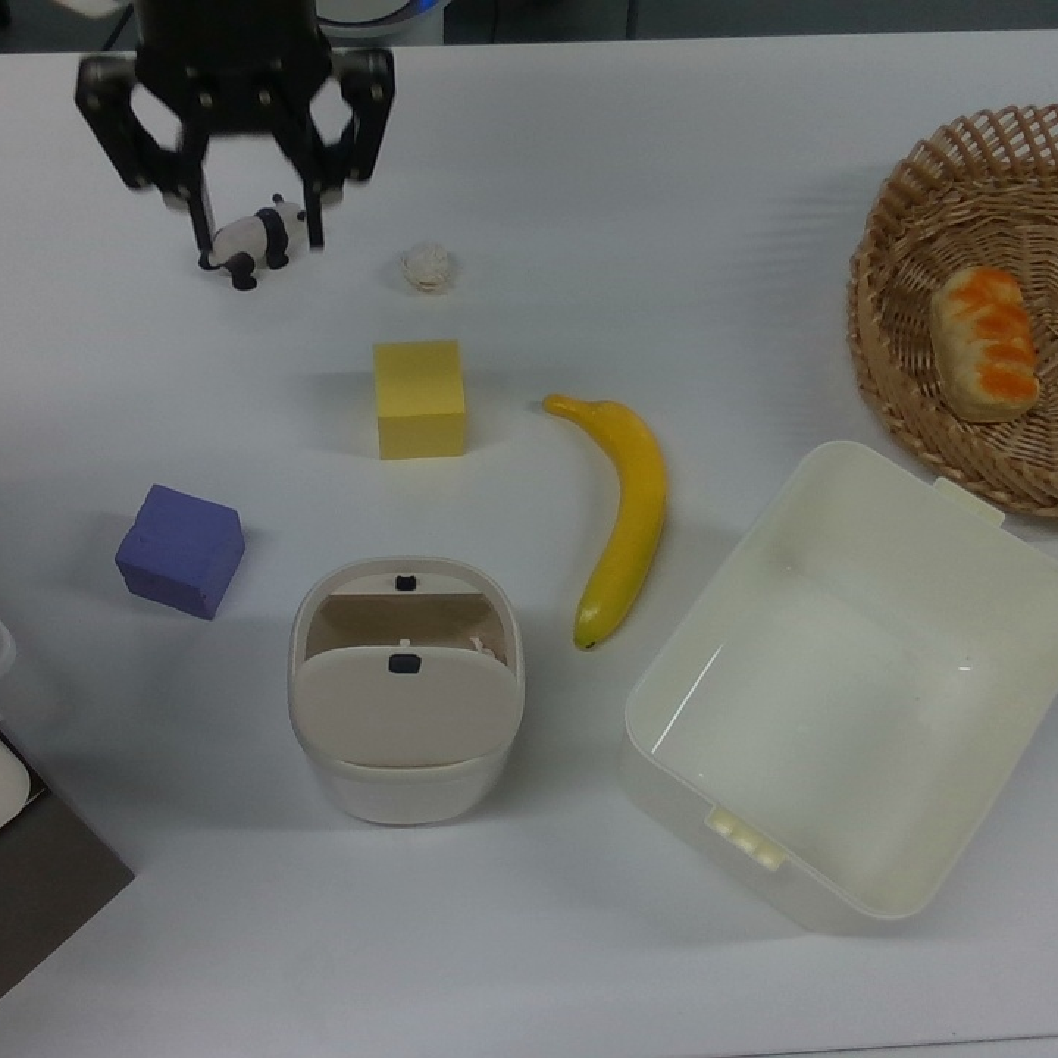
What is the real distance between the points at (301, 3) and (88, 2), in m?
0.104
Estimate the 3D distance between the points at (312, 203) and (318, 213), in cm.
0.7
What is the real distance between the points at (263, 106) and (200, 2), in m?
0.067
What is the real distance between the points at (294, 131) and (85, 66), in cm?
9.4
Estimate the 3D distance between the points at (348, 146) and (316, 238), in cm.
6.1
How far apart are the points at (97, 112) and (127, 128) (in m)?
0.015
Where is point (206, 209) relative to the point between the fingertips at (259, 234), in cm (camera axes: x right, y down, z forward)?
-2.4, -1.0, -1.1
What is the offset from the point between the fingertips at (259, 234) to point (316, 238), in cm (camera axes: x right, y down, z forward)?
3.0, 0.4, -1.0
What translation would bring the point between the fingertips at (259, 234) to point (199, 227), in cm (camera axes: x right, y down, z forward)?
-2.6, 0.1, -2.1
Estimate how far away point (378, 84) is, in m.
0.571
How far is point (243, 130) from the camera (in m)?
0.589
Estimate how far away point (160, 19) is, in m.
0.518
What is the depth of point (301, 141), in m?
0.589
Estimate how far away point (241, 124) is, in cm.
58.6
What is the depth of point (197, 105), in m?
0.565
